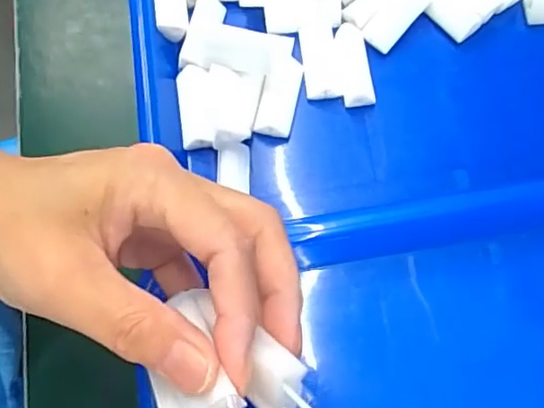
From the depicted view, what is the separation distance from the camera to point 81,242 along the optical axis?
183 mm

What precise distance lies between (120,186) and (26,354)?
0.522 feet

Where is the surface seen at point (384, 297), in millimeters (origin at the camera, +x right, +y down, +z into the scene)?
(59, 49, 284)

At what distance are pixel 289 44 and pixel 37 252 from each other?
0.19m

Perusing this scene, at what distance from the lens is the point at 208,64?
311mm

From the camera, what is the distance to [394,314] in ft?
0.93

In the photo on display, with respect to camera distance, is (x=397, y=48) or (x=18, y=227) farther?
(x=397, y=48)

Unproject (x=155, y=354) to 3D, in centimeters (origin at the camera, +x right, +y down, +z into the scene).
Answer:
(-3.8, 4.9, 18.0)

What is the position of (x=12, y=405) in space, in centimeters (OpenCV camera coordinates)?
(-12.8, 9.9, 27.8)

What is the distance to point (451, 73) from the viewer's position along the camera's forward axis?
31.9 centimetres

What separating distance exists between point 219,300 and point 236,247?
1.8 centimetres

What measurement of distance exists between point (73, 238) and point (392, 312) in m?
0.17

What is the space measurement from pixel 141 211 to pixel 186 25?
6.53 inches

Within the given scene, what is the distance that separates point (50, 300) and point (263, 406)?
0.08m

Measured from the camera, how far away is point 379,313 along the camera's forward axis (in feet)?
0.93

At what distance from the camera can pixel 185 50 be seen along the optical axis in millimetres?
310

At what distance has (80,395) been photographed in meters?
0.30

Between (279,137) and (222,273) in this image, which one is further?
(279,137)

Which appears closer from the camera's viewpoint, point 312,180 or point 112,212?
point 112,212

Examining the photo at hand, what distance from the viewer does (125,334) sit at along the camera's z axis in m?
0.18

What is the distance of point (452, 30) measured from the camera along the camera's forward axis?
32.0cm
